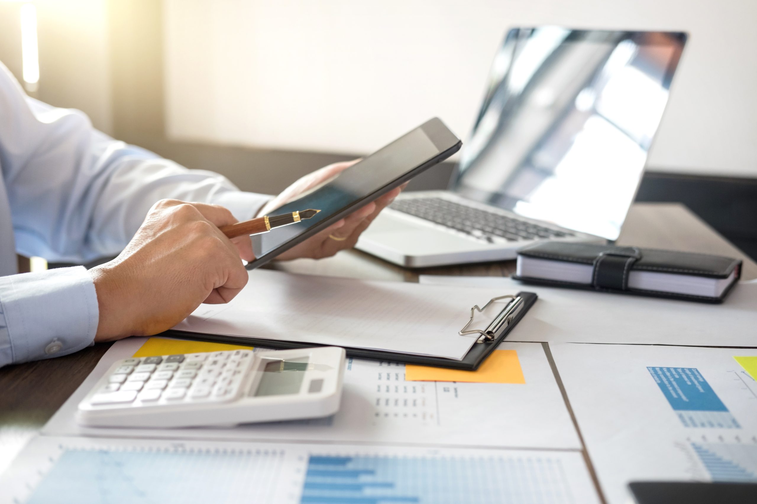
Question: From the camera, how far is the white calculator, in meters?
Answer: 0.467 m

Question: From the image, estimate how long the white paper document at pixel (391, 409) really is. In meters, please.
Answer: 0.265 m

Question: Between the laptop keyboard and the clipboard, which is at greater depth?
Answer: the laptop keyboard

